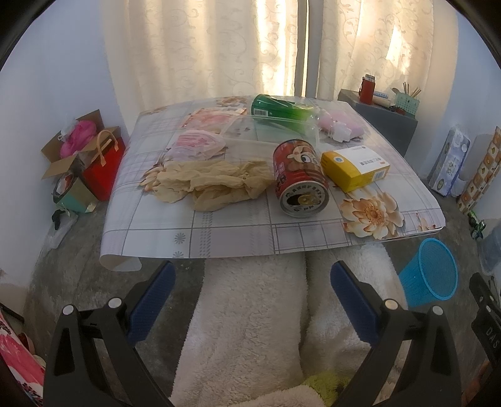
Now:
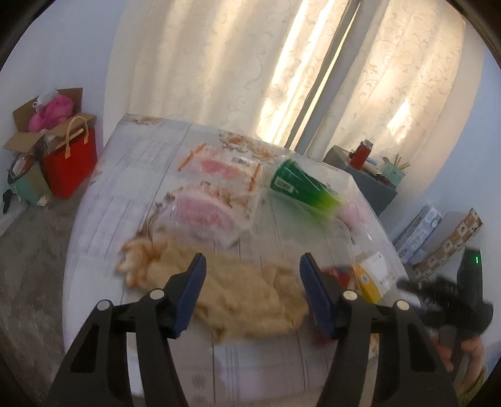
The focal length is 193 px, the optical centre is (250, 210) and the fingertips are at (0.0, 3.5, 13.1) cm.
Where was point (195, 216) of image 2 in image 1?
[188, 143]
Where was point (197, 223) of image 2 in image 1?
[190, 147]
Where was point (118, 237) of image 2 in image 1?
[141, 171]
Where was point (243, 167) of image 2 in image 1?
[231, 112]
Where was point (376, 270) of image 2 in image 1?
[355, 154]
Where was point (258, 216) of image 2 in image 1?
[242, 137]
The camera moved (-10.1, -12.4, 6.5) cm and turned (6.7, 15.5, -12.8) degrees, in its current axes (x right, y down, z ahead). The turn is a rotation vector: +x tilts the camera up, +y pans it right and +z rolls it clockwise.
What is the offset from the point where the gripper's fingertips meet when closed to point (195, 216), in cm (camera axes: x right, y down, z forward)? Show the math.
Match in image 1: (188, 143)
Lens distortion: too large to triangulate
Depth ≈ 23.1 cm
Right of the camera = (x − centre x) × depth ÷ focal length = (195 − 250) × 23.1 ÷ 193 = -6.6 cm
Down from the camera = (y − centre y) × depth ÷ focal length = (216 − 210) × 23.1 ÷ 193 = 0.7 cm
From the fingertips = (right, down, depth) − fingertips = (-6.6, 0.7, 23.1) − (0.0, 3.5, 13.1) = (-6.6, -2.8, 10.0) cm
Between the fingers? no
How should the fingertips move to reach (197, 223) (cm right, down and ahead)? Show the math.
Match in image 1: (190, 147)
Lens distortion: too large to triangulate
Depth ≈ 22.9 cm
Right of the camera ≈ -6.5 cm
Down from the camera ≈ 1.6 cm
From the fingertips = (right, down, depth) − fingertips = (-6.5, 1.6, 22.9) − (0.0, 3.5, 13.1) = (-6.5, -1.9, 9.8) cm
Between the fingers? no
